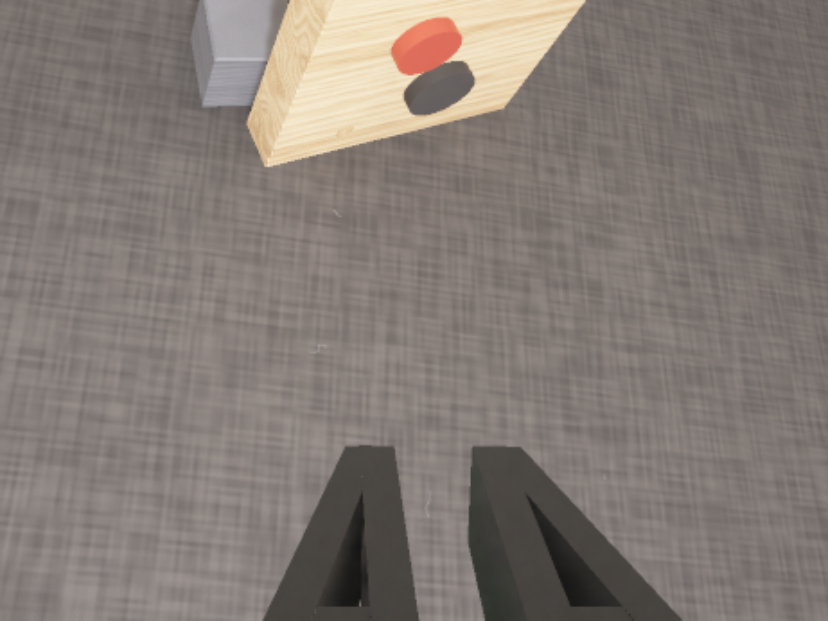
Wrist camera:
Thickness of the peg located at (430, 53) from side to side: 2.8 cm
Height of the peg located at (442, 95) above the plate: 0.7 cm
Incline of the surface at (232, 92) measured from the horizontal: 90 deg
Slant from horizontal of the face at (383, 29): 90 deg
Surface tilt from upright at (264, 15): 90 deg
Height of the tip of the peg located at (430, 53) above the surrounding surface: 0.7 cm
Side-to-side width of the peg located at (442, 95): 3.2 cm
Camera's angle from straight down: 29 deg
